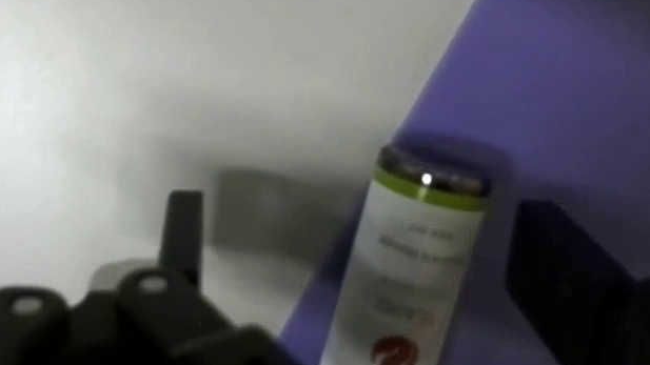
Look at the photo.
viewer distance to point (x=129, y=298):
11.6 centimeters
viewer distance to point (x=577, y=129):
18.1 centimeters
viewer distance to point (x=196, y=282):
12.7 centimeters
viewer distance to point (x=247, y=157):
17.6 centimeters
